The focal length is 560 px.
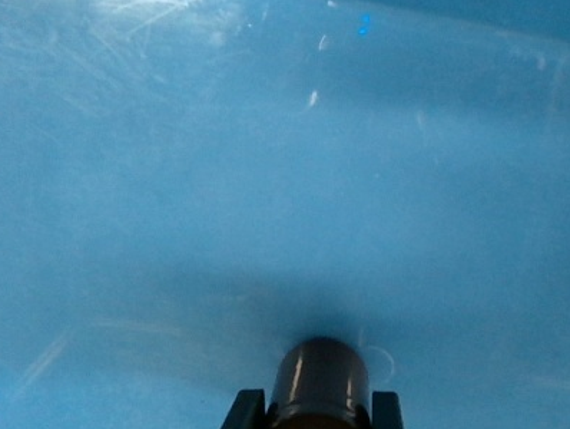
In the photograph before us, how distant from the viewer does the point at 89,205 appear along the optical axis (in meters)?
0.174

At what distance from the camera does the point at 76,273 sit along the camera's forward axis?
183mm

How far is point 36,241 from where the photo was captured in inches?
7.13

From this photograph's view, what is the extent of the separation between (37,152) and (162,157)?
0.121 feet

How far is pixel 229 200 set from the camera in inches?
6.52

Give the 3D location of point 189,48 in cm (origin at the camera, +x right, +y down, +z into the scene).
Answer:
(-2.5, -4.4, 15.2)

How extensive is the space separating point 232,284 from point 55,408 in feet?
0.279

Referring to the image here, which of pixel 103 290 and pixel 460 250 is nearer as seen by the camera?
pixel 460 250

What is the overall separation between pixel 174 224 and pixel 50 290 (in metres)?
0.049

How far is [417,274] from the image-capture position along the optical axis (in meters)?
0.165

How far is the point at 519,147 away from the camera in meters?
0.146

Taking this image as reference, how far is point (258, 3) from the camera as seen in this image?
145 mm

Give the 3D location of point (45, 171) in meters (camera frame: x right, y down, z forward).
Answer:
(-0.070, -0.012, 0.172)

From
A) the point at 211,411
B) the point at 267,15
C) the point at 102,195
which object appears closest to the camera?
the point at 267,15

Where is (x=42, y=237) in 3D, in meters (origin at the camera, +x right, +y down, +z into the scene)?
(-0.074, 0.007, 0.180)

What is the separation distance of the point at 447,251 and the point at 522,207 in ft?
0.082

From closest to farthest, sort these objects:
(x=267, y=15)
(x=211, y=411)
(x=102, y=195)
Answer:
(x=267, y=15) → (x=102, y=195) → (x=211, y=411)

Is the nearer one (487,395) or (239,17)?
(239,17)

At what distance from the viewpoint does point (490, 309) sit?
16.4 cm

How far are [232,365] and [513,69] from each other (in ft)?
0.412

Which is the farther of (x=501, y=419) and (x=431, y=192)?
(x=501, y=419)

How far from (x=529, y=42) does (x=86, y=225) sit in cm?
13.7

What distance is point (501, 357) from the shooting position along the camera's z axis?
0.170 meters
